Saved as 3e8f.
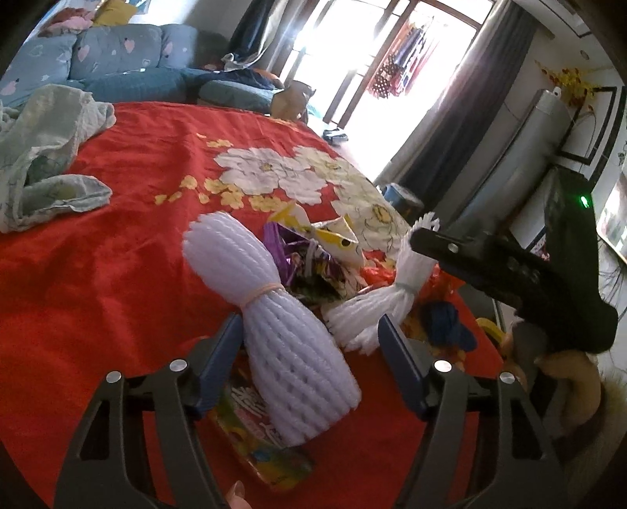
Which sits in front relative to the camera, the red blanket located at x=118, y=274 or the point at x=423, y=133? It looks like the red blanket located at x=118, y=274 is nearer.
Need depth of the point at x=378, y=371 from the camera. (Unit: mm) It's about 164 mm away.
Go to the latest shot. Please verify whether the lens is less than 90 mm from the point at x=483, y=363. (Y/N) N
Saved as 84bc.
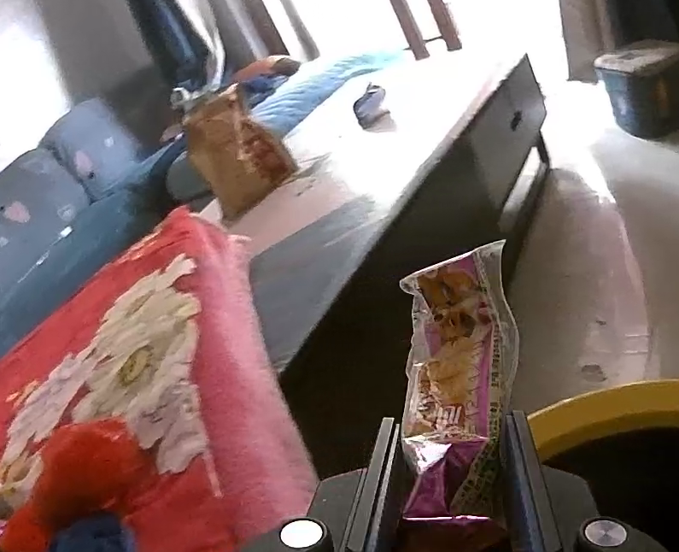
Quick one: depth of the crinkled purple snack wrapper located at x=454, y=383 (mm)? Depth: 117 mm.
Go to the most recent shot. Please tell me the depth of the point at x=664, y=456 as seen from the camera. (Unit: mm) Roughly 233 mm.
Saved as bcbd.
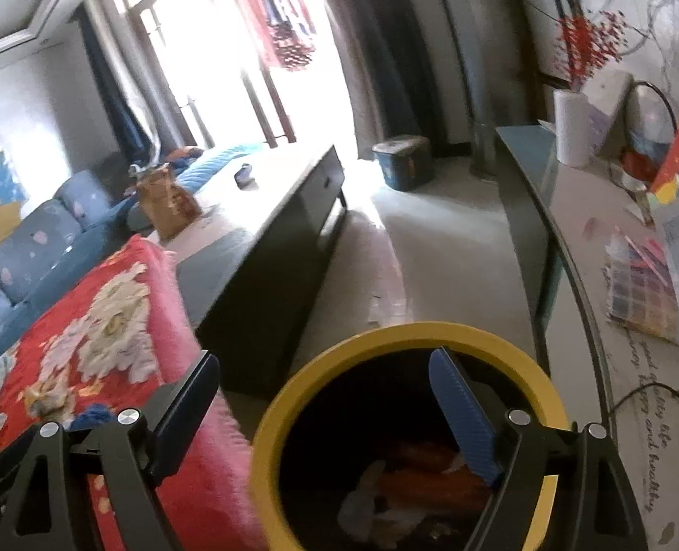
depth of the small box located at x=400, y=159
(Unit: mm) I'd estimate 1504 mm.
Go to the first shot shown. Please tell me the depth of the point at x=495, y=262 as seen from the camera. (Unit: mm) Approximately 108 mm.
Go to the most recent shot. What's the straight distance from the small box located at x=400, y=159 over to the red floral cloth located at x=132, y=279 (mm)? roughly 1405 mm
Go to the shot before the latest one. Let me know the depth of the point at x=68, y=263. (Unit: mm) Depth: 1976 mm.
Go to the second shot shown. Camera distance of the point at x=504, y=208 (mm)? Roughly 1144 mm.
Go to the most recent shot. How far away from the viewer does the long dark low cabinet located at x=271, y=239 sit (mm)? Close to 823 mm.
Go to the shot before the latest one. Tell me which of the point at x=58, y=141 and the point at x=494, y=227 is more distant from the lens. The point at x=58, y=141 is further away.
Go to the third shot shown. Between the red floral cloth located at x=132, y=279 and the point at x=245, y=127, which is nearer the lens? It looks like the red floral cloth located at x=132, y=279 is nearer.
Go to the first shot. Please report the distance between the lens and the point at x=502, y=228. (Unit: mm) Roughly 1461 mm.
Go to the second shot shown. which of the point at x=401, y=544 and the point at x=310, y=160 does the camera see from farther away The point at x=310, y=160, it's more distant.
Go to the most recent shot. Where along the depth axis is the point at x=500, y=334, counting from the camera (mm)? 794 mm from the camera.
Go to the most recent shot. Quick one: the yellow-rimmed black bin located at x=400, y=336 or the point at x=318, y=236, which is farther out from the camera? The point at x=318, y=236 is the more distant one.
